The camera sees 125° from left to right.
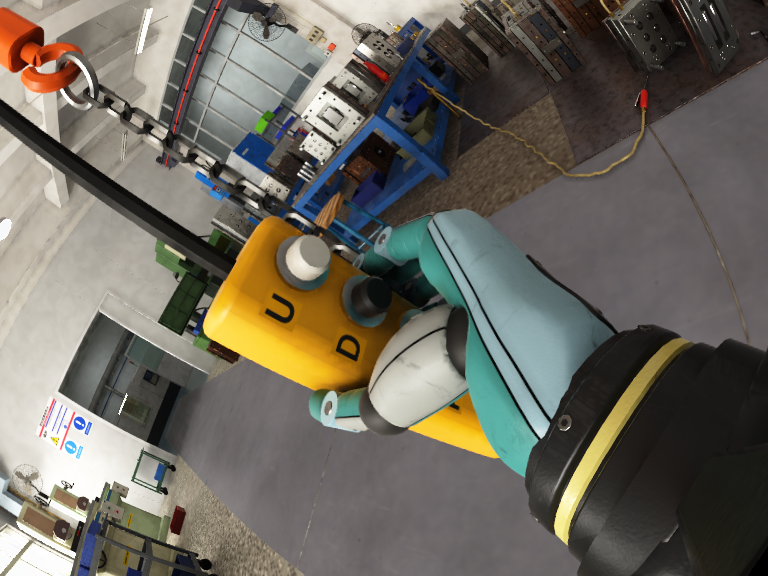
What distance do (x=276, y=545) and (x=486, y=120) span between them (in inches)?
100.99

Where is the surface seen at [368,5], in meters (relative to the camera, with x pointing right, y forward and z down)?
(-0.220, 3.873, -4.012)

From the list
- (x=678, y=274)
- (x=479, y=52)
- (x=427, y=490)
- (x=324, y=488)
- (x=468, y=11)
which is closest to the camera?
(x=678, y=274)

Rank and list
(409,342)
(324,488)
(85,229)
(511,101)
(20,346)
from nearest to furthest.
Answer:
(409,342)
(324,488)
(511,101)
(20,346)
(85,229)

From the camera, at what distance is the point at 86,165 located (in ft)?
0.39

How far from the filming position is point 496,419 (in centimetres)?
7.8

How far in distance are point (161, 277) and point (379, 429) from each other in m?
7.41

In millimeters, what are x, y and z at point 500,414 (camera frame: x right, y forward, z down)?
(27, 76, 30)

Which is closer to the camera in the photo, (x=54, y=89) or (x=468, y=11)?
(x=54, y=89)

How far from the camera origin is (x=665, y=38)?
796mm

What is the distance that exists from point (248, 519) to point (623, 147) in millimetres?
2562

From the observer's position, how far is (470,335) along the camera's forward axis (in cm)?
9.1

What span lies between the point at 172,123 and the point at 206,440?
19.616ft

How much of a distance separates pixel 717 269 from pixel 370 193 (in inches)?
83.27

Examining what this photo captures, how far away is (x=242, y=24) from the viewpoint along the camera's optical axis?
4.28m

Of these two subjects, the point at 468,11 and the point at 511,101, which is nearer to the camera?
the point at 511,101

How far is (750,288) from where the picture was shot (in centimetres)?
43.9

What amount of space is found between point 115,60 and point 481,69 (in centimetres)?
580.6

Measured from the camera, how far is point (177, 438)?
20.365 ft

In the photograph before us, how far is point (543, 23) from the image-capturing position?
1.21 m

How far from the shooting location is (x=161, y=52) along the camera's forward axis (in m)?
4.74

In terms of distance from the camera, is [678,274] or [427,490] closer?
[678,274]

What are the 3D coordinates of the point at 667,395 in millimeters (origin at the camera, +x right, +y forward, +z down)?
(50, 46, 19)
